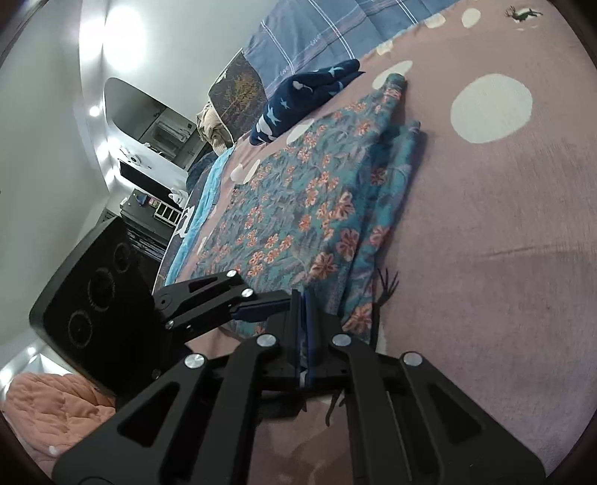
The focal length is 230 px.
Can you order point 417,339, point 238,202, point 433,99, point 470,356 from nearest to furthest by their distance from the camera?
1. point 470,356
2. point 417,339
3. point 433,99
4. point 238,202

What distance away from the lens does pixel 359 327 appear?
0.377 feet

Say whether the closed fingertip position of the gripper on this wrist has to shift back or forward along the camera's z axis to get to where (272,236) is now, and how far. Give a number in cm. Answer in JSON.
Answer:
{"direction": "forward", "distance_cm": 12.1}

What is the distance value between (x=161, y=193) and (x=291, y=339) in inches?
170.44

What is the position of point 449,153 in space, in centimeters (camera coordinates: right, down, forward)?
(9.3, -5.1, 11.1)

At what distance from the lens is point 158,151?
10.509ft

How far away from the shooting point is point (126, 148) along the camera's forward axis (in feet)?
8.59

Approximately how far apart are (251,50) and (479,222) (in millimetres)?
1395

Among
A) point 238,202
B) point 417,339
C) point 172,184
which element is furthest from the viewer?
point 172,184

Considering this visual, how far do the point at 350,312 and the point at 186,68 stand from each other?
196.6cm

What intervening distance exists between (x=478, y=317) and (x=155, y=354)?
0.566 feet

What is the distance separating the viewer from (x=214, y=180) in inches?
37.29

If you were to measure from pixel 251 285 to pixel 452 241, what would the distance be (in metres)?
0.18

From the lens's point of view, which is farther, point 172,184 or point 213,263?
point 172,184

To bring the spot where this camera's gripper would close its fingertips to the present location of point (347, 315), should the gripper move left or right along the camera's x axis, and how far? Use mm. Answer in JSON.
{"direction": "right", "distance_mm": 26}

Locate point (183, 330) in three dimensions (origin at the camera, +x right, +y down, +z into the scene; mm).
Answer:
(-75, 61, 127)

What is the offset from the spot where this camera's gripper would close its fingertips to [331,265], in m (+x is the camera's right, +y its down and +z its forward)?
(0.018, -0.020, 0.004)

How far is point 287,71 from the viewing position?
2.971 feet

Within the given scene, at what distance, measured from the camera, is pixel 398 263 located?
0.389 ft

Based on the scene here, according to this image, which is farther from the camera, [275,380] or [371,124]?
[371,124]

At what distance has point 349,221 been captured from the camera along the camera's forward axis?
144 millimetres

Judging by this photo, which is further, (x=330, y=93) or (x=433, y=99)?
(x=330, y=93)

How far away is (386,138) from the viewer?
162 mm

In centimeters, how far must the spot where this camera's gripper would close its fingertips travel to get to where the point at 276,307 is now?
1.5

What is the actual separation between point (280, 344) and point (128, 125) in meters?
4.14

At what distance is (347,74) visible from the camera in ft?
1.26

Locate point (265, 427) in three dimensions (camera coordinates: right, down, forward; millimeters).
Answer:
(-26, 149, 131)
